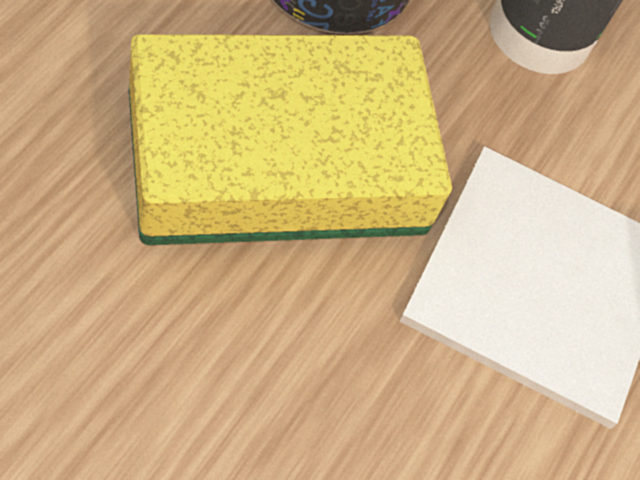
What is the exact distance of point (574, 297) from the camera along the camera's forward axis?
40.6cm

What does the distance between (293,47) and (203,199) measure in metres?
0.072

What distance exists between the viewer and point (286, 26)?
1.477ft

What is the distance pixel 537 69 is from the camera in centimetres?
46.1

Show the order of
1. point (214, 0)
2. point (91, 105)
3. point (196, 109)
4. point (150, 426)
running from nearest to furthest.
point (150, 426) → point (196, 109) → point (91, 105) → point (214, 0)

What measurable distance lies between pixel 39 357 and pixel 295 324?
0.087m

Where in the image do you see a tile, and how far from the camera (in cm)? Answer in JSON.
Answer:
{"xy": [537, 287], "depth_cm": 40.6}

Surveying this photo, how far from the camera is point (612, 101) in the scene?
1.516 ft

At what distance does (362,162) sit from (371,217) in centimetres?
2.1

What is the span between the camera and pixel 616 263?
1.367ft

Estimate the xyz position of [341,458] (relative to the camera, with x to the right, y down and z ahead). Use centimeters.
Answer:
(0.7, 7.2, 36.7)

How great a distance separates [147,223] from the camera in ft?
1.238

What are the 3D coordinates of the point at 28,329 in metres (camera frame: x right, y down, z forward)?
(-0.096, 0.030, 0.369)

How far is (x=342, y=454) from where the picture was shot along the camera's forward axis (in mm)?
368

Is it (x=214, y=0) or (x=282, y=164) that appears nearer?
(x=282, y=164)

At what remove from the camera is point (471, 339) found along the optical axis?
0.390m

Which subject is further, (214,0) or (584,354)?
(214,0)

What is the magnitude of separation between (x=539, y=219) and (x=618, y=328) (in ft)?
0.164
